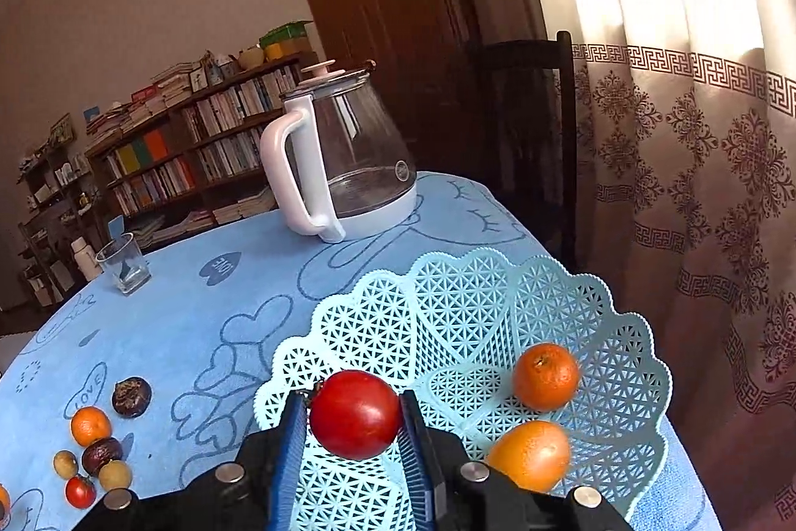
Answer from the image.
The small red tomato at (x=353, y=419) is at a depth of eleven centimetres.
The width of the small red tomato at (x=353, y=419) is three centimetres.
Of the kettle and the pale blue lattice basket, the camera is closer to the pale blue lattice basket.
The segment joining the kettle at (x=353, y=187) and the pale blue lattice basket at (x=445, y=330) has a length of twenty-two centimetres.
